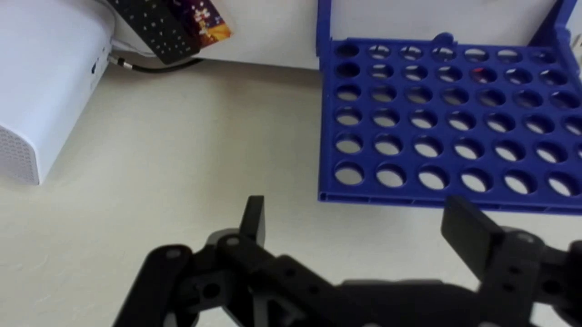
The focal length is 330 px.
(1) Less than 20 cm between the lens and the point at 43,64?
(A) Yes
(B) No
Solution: (B) No
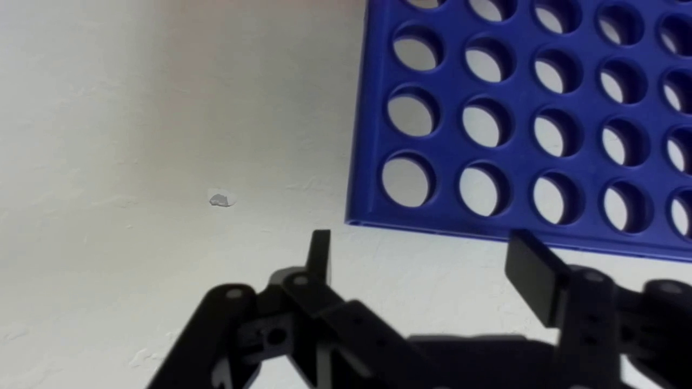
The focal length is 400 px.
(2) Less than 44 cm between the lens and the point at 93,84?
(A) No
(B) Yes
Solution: (B) Yes
